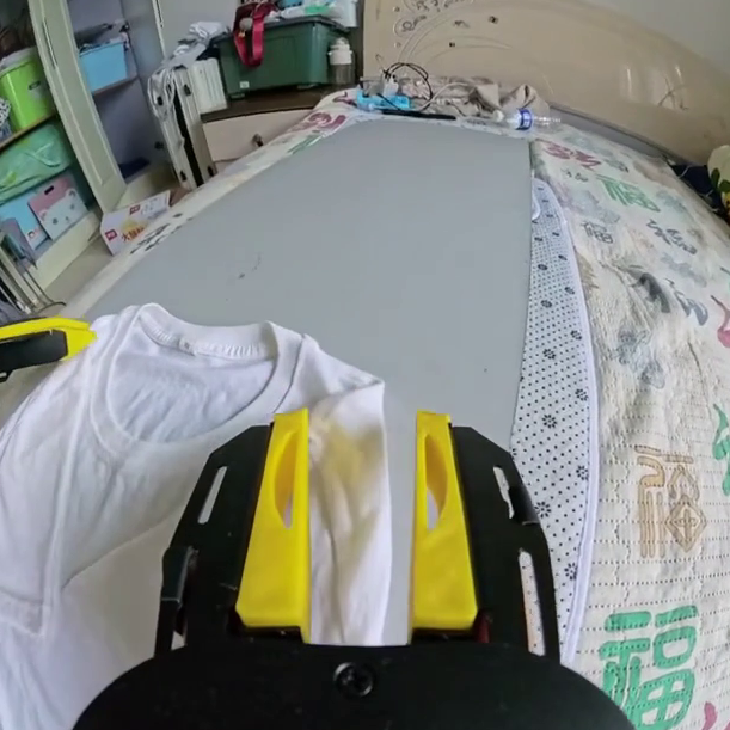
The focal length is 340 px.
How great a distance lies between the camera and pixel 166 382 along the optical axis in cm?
30.3

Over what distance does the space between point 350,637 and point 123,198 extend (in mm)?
2918

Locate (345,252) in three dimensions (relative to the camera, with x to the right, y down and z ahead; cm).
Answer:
(-2.4, -14.8, 43.3)

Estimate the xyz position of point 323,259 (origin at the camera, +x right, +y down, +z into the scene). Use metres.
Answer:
(-0.052, -0.136, 0.424)

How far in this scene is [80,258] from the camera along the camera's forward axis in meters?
1.77

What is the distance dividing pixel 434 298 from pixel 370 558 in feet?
0.90

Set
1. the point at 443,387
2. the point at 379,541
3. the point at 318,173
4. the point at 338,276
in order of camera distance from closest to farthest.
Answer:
1. the point at 379,541
2. the point at 443,387
3. the point at 338,276
4. the point at 318,173

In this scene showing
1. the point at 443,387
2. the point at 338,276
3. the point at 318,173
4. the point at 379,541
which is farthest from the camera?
the point at 318,173

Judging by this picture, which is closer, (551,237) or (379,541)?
(379,541)

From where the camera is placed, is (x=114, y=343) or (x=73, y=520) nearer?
(x=73, y=520)

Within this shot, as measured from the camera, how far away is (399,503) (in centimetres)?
22.4

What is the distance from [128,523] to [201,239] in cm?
44.3

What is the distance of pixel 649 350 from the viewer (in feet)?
1.06

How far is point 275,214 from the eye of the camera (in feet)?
1.73

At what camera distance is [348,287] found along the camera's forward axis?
38.3 cm

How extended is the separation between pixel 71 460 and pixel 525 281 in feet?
1.79

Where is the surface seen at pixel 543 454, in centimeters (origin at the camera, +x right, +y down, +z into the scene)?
(14.6, 6.8, 24.5)

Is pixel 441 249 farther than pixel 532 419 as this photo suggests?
Yes

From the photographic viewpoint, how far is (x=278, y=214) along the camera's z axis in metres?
0.53

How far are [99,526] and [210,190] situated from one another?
0.70 m

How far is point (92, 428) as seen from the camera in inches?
10.62

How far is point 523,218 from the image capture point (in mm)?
512

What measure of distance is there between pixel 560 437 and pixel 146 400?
38.6 centimetres
